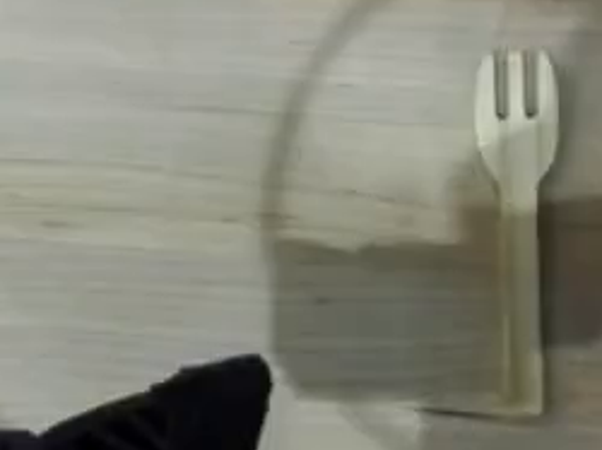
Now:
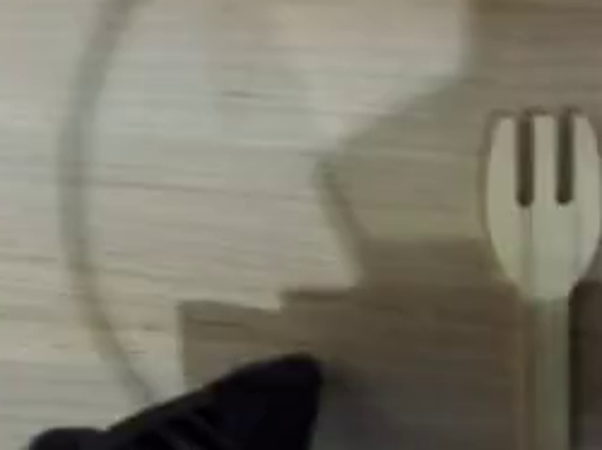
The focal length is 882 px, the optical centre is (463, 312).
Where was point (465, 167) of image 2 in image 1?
[461, 93]
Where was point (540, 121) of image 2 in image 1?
[512, 60]
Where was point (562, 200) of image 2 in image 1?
[529, 115]
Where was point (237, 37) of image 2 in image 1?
[298, 1]
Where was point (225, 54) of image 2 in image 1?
[289, 13]
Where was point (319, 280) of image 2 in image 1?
[353, 180]
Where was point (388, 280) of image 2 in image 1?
[405, 179]
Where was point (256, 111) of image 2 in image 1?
[310, 55]
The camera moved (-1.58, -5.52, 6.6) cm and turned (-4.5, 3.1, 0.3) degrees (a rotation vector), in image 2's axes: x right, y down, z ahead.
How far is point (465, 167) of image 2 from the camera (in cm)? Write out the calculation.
Match in image 1: (461, 93)
Lens distortion: small
With the camera's turn undone = (461, 93) rotated by (4.5, -3.1, -0.3) degrees = (411, 18)
Parallax in y = 18 - 167 = -149 px
Pixels from centre = 18 - 312 = -294 px
Depth = (focal length * move down - pixels from centre * move ahead) / parallax = (882 * (-5.52) - (-294) * 6.6) / (-149) = (-4868.64 - (-1940.4)) / (-149) = -2928.24 / (-149) = 19.7 cm
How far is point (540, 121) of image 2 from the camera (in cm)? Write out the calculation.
Match in image 1: (512, 60)
Lens distortion: small
With the camera's turn undone = (512, 60) rotated by (4.5, -3.1, -0.3) degrees = (463, -17)
Parallax in y = -17 - 121 = -138 px
Pixels from centre = -17 - 312 = -329 px
Depth = (focal length * move down - pixels from centre * move ahead) / parallax = (882 * (-5.52) - (-329) * 6.6) / (-138) = (-4868.64 - (-2171.4)) / (-138) = -2697.24 / (-138) = 19.5 cm
